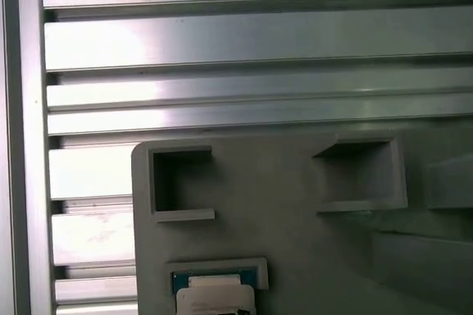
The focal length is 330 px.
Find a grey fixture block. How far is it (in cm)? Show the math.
Location: (452, 180)
Edge pixels: (452, 158), (452, 207)
Apparent size = 207 − 158 = 49 px
Real size ≈ 2.7 cm
Distance = focal length × real size / apparent size = 330 × 2.7 / 49 = 18.2 cm
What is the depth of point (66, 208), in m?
0.201
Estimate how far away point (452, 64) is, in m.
0.208
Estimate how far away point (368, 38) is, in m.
0.206
